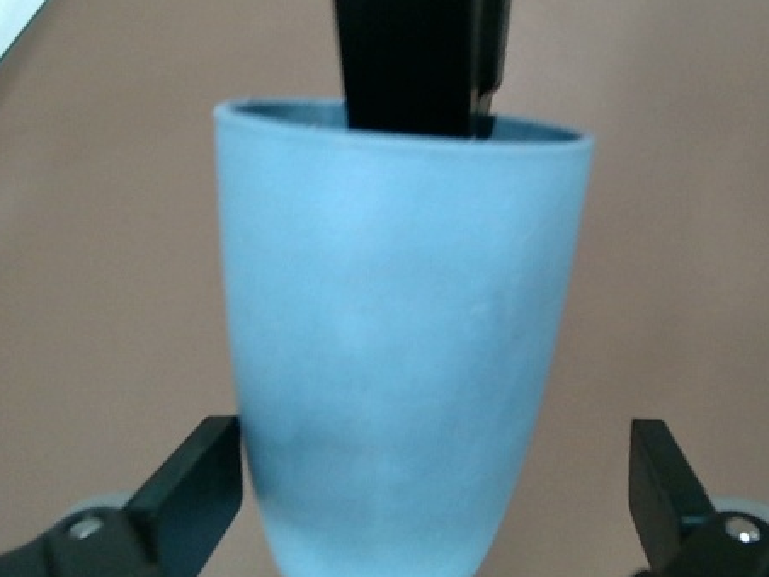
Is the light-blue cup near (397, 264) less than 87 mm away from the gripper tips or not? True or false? True
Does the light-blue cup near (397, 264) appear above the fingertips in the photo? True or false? True
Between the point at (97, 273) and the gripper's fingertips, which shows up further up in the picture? The point at (97, 273)
